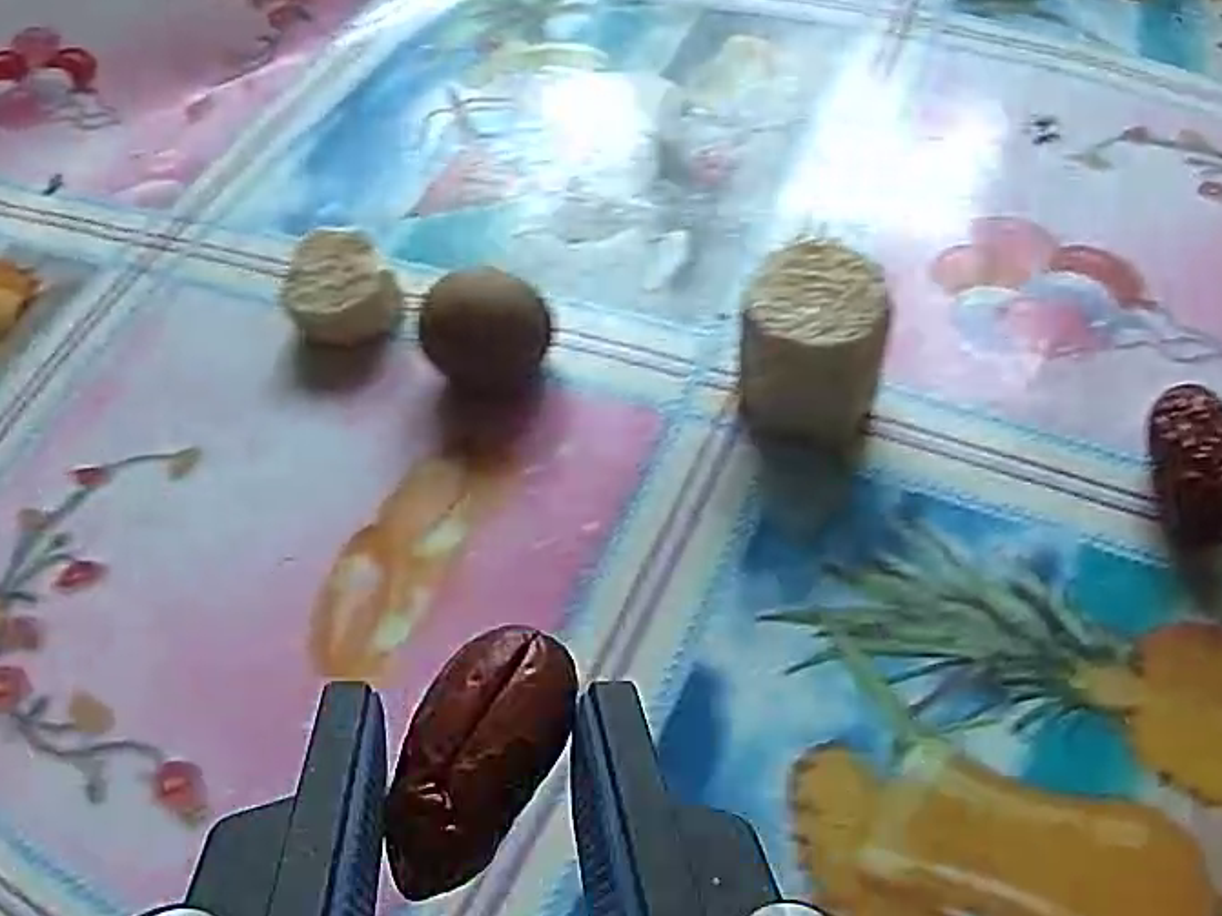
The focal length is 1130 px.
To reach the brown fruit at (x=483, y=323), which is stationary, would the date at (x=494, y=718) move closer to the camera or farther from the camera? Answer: farther
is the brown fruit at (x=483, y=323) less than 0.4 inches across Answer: No.
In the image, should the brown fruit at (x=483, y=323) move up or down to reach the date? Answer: down
